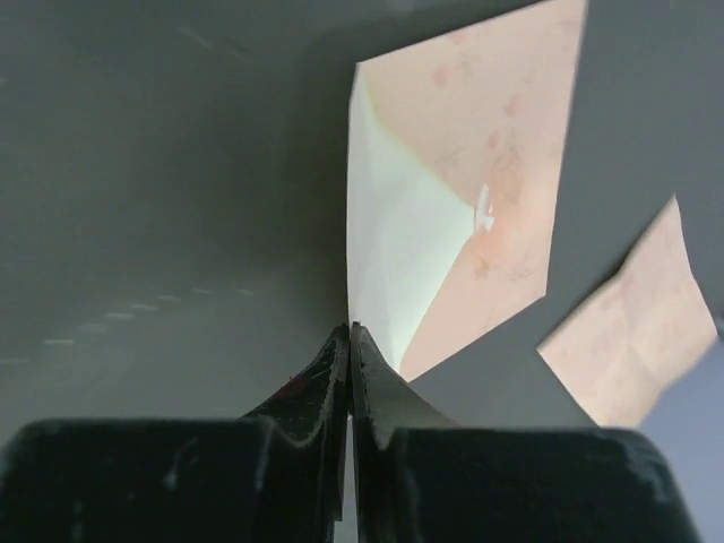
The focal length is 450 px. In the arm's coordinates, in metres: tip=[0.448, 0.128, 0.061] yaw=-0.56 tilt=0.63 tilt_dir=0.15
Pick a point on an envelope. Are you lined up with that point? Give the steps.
Envelope: pixel (458, 113)
Where the gripper would land if lowered straight down: (303, 284)
Offset right in the image ≈ 0.068 m
Offset up in the image ≈ 0.063 m
Image right, in the arm's axes = (cos(yaw), sin(yaw)) = (cos(-0.56), sin(-0.56)) = (0.847, -0.531)
Image up, in the arm's axes = (-sin(yaw), cos(yaw)) = (0.531, 0.847)
Move = offset right · image right + offset up · image up = 0.068 · (0.847, -0.531) + 0.063 · (0.531, 0.847) = (0.091, 0.017) m
Goal = tip + move = (0.448, 0.128) + (0.091, 0.017) = (0.539, 0.145) m
Length of the move = √(0.091² + 0.017²) = 0.093 m
Lined up (within 0.02 m)? 0.093 ≥ 0.02, so no
